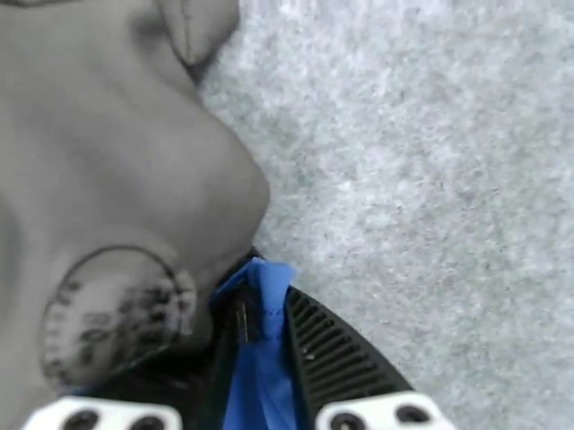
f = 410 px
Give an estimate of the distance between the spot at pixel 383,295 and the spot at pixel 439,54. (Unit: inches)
Roughly 2.8 inches
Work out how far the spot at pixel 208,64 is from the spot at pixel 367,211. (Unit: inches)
Roughly 2.3 inches
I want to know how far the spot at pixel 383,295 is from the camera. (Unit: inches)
Roughly 5.0 inches
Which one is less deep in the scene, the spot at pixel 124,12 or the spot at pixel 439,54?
The spot at pixel 124,12
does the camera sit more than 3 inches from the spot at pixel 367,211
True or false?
True
